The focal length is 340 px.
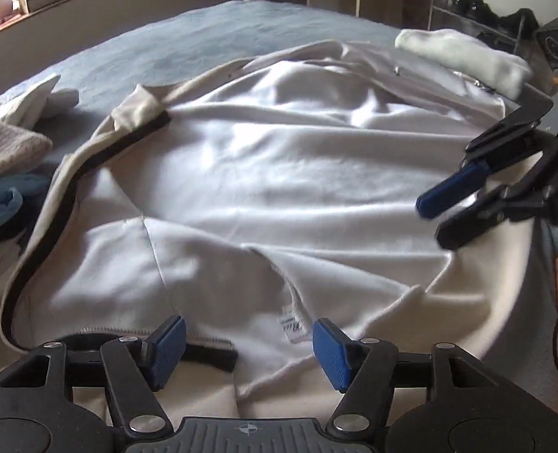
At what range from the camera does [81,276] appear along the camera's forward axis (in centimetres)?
23.2

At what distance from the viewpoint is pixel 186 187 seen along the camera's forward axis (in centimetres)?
33.9

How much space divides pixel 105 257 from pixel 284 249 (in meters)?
0.144

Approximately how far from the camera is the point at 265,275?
10.47 inches

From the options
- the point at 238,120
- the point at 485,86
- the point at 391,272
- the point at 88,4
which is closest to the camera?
the point at 391,272

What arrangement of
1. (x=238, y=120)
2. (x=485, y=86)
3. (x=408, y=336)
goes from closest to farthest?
(x=408, y=336) < (x=238, y=120) < (x=485, y=86)

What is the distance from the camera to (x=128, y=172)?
0.353m

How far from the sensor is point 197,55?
24.61 inches

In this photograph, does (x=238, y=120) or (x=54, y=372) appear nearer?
(x=54, y=372)

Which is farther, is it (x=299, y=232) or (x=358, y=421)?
(x=299, y=232)

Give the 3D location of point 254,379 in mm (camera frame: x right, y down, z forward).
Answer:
(-15, 99, 210)

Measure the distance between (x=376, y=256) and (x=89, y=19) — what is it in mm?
1631

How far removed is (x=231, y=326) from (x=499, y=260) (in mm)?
260

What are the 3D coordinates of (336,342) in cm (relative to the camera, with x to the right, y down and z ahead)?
(1.9, 3.8, 10.8)

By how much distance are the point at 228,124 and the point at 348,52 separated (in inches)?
8.82

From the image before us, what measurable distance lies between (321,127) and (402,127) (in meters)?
0.113

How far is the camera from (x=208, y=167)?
14.26 inches

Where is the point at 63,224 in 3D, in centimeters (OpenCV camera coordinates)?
(-18.8, -0.4, 26.1)

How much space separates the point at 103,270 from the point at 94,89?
1.580 feet

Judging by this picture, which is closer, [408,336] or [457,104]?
[408,336]

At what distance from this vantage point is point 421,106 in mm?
450

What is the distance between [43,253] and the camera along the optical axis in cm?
23.7

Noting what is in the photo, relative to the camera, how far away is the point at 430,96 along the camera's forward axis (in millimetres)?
443
